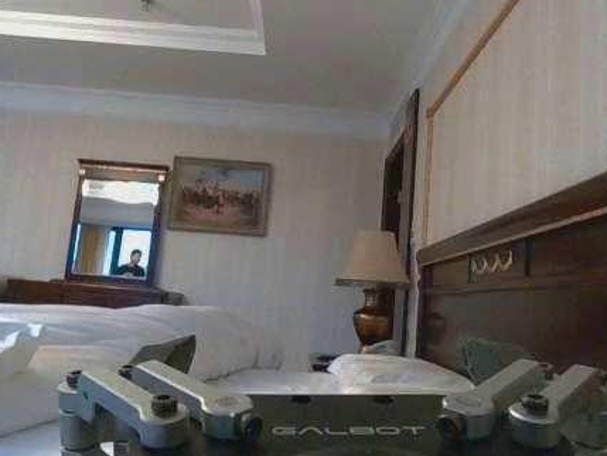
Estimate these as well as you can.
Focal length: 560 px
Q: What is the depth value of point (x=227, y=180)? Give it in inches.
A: about 176.6in
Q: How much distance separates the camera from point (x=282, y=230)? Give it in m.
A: about 4.448m
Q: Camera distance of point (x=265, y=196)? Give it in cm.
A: about 447.7cm
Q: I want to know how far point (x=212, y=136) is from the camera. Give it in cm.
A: about 453.3cm
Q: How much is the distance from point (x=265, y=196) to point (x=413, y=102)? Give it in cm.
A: about 152.5cm
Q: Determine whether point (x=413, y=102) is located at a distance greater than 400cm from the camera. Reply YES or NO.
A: NO
